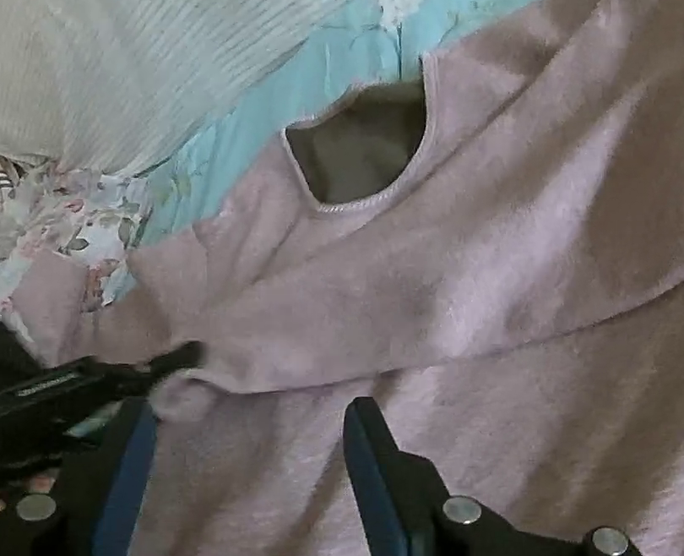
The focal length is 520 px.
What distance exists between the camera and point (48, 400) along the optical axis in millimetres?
262

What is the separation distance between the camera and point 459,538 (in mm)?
74

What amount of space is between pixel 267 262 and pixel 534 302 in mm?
236

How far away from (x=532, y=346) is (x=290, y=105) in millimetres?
357

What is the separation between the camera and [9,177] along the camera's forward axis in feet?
2.480

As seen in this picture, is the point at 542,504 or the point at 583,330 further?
the point at 583,330

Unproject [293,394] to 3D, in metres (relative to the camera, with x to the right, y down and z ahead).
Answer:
(-0.029, 0.072, 0.317)

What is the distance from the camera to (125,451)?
0.092 meters

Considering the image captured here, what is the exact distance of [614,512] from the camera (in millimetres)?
158

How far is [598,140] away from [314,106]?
0.284 meters

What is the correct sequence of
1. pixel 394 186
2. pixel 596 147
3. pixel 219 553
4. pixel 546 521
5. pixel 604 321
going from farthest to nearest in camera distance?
pixel 394 186
pixel 219 553
pixel 596 147
pixel 604 321
pixel 546 521

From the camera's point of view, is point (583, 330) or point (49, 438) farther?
point (49, 438)

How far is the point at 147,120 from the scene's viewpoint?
0.633m

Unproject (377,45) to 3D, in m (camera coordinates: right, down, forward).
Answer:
(0.038, -0.202, 0.425)

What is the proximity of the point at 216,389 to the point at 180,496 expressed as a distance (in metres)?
0.102

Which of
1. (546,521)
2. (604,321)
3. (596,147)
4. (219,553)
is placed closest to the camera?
(546,521)

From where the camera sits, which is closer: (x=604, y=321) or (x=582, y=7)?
(x=604, y=321)

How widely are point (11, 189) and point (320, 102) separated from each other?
623 mm

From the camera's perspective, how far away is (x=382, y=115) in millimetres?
370

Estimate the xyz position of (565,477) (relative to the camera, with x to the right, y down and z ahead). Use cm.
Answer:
(9.2, 7.8, 18.4)

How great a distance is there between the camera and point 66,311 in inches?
25.38

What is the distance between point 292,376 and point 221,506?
0.104 m

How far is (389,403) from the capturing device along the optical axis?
0.263 metres
